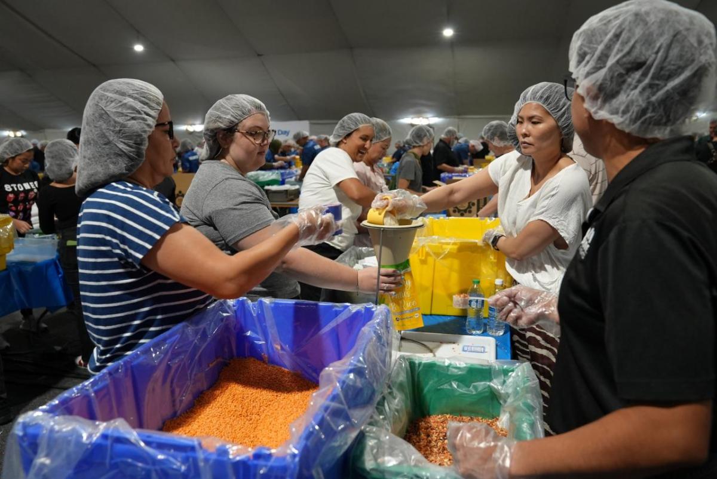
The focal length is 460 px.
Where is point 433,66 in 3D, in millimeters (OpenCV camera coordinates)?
(2079, -4797, 12828)

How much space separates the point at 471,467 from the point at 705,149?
5.48m

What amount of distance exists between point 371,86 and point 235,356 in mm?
13734

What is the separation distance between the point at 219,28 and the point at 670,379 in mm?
13057

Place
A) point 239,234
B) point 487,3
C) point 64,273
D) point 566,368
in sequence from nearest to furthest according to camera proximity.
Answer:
1. point 566,368
2. point 239,234
3. point 64,273
4. point 487,3

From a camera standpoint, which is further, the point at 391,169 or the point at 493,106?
the point at 493,106

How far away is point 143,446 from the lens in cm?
80

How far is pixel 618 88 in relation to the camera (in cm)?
86

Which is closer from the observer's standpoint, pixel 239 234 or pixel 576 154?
pixel 239 234

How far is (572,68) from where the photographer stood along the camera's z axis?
3.18 feet

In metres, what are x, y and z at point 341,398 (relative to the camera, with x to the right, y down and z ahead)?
(-0.03, 0.32, 0.95)

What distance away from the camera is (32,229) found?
4.93m

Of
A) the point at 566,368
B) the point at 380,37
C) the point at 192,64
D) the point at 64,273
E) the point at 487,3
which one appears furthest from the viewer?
the point at 192,64

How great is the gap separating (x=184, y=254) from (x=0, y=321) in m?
4.82

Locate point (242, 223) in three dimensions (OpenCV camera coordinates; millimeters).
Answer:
(-425, -58, 1700)

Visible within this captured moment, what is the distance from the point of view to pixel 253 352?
4.86 ft

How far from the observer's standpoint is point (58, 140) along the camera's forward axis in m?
3.99

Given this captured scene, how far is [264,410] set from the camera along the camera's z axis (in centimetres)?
121

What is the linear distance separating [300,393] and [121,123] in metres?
0.91

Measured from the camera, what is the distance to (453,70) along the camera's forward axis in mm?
13008

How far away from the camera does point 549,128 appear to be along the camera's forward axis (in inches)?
78.7

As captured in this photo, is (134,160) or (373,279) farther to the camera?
(373,279)

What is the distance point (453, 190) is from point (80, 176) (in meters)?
1.77
